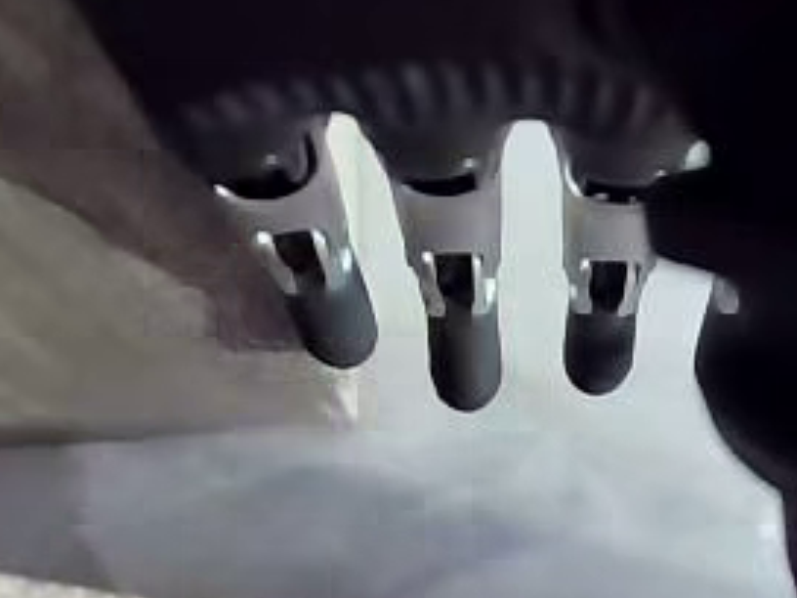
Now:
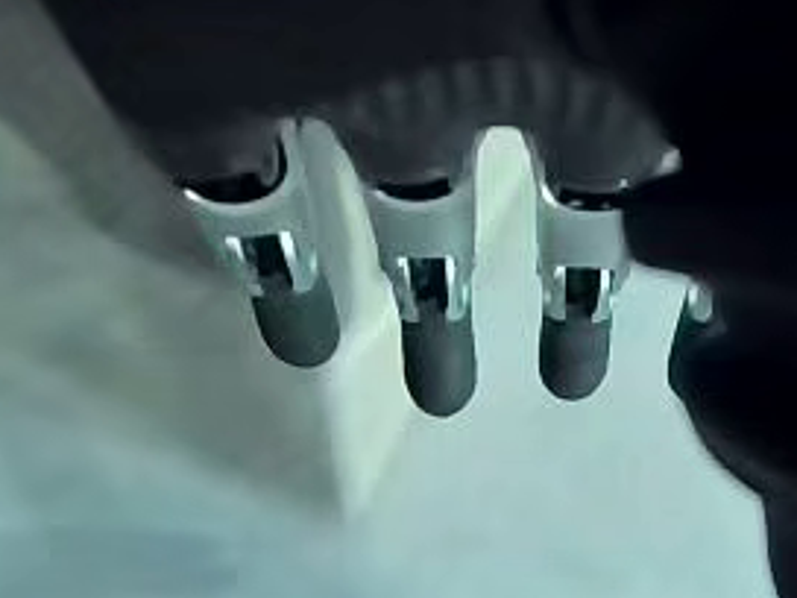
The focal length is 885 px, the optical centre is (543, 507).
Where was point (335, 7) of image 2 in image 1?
on the gripper
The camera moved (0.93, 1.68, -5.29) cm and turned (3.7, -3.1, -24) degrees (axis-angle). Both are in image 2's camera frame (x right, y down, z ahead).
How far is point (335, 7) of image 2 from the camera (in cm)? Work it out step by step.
Match in image 1: it moves with the camera, so can't triangulate
Depth by eye: about 7.8 cm
